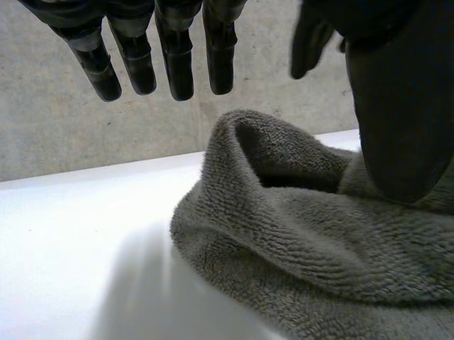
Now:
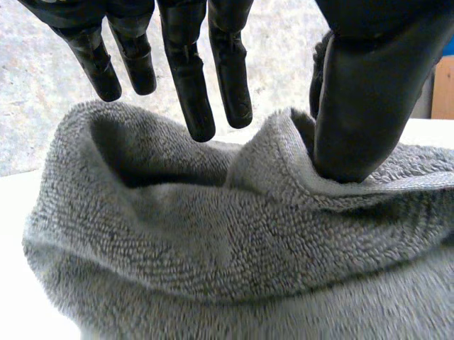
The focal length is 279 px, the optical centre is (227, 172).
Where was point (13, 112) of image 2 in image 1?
[124, 110]
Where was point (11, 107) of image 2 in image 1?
[123, 105]
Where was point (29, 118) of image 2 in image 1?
[136, 115]
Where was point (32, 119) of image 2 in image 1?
[138, 116]
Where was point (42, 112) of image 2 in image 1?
[146, 110]
